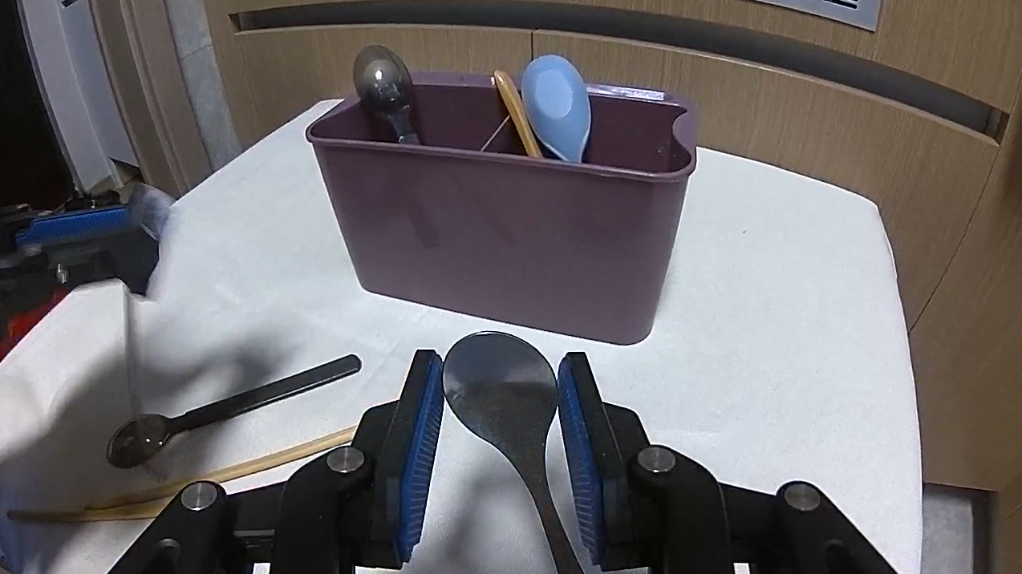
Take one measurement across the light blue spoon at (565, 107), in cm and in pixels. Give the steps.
Physical size ~ 3.2 cm
Edges: (527, 115), (588, 103)
Size in the image = sqrt((588 - 527)**2 + (115 - 103)**2) = 62 px
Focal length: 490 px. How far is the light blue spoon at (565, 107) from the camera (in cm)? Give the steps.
Depth = focal length * physical size / size in the image = 490 * 3.2 / 62 = 25.3 cm
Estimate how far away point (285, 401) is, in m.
0.229
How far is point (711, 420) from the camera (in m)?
0.207
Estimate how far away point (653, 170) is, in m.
0.255
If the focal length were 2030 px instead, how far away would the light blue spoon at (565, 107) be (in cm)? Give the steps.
Depth = focal length * physical size / size in the image = 2030 * 3.2 / 62 = 104.8 cm
